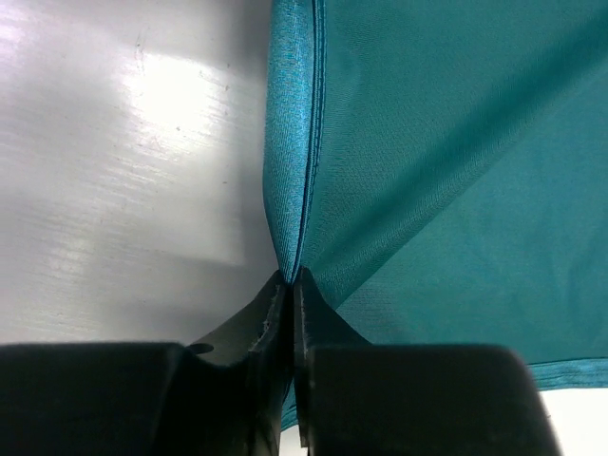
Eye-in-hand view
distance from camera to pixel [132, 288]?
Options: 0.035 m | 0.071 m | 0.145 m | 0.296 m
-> 0.145 m
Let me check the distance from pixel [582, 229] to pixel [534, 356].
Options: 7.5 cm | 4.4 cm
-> 7.5 cm
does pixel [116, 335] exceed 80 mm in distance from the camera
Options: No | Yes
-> Yes
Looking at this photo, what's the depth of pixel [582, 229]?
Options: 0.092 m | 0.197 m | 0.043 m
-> 0.197 m
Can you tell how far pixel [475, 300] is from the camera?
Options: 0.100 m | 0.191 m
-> 0.191 m
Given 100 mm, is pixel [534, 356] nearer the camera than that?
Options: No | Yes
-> No
